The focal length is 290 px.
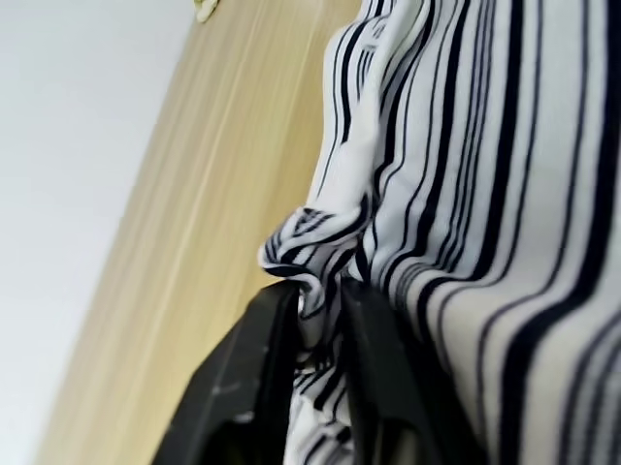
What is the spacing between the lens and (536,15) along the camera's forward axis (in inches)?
2.88

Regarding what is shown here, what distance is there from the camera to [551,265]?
62mm

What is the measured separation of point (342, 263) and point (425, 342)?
34mm

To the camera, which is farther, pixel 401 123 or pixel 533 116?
pixel 401 123

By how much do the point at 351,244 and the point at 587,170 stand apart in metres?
0.06

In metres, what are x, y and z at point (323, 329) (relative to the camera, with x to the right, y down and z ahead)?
(0.003, 0.023, 0.087)

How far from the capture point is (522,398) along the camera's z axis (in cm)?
5.6

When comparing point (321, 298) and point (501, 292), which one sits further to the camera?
point (321, 298)

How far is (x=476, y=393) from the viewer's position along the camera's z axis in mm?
61

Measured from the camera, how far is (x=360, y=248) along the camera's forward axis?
94 mm

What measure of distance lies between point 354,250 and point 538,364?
0.05 meters

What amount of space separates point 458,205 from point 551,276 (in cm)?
2.9

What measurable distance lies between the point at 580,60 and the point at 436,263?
2.19 inches

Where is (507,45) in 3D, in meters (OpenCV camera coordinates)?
(0.051, -0.055, 0.078)

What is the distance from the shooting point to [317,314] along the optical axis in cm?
8.7

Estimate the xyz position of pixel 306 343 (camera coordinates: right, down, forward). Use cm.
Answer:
(-0.3, 2.7, 8.6)

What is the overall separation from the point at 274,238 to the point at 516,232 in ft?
0.21

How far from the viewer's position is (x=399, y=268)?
0.282ft

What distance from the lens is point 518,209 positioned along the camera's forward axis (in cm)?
6.9

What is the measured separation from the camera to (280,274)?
8.9cm

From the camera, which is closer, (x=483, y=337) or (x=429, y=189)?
(x=483, y=337)
